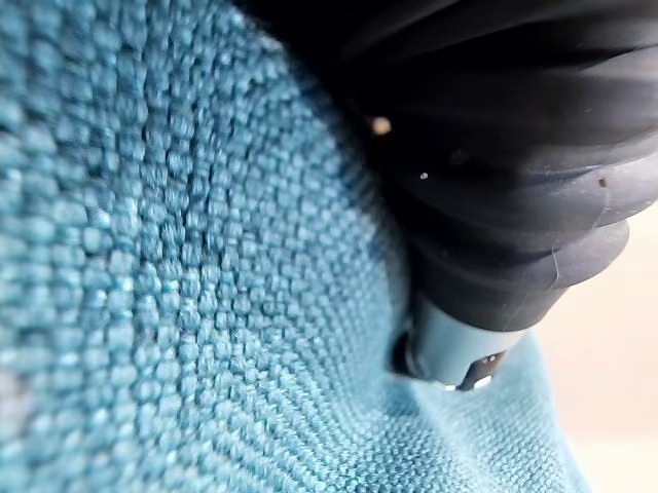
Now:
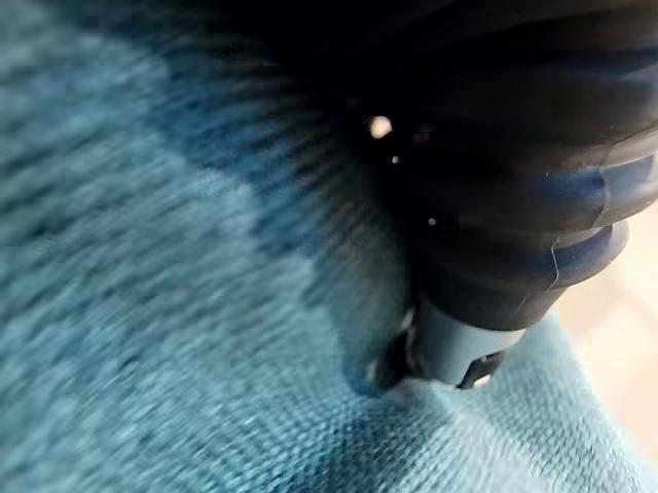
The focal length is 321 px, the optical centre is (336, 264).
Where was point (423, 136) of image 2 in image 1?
on the gripper
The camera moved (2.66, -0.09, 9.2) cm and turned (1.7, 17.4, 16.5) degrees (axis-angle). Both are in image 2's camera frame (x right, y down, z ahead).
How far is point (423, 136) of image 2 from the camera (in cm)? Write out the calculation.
In image 1: it moves with the camera, so can't triangulate
Depth by eye ≈ 6.5 cm
